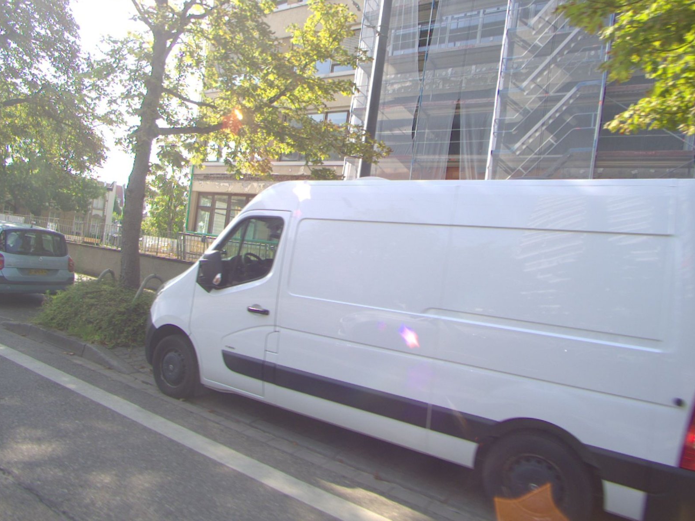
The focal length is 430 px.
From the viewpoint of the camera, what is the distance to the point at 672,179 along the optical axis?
9.25 ft

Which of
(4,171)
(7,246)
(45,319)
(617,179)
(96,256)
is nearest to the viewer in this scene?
(617,179)

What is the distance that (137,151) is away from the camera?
688 cm

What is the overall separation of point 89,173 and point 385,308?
14.2 meters

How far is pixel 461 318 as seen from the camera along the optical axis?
127 inches

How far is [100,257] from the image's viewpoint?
1399cm

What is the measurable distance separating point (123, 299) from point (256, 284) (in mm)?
3638

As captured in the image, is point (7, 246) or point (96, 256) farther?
point (96, 256)

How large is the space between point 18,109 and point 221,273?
13.5 meters

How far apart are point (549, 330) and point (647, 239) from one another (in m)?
0.82

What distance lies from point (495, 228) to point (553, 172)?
0.54 metres

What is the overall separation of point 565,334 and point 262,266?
105 inches

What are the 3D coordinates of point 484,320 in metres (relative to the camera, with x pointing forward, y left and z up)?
(3.16, -1.00, -0.42)

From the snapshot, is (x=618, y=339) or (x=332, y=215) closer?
(x=618, y=339)

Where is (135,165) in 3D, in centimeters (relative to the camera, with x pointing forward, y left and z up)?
(694, 345, 148)

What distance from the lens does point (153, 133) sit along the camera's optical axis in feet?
23.1

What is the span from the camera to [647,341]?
270 centimetres

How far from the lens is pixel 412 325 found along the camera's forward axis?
3363 mm

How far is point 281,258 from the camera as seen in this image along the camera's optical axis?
4.04 meters

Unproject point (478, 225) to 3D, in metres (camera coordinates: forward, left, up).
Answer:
(3.26, -0.99, 0.25)

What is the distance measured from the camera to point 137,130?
22.6ft

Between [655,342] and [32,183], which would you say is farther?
[32,183]

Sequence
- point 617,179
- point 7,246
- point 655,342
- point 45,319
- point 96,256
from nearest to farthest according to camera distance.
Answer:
point 655,342 < point 617,179 < point 45,319 < point 7,246 < point 96,256
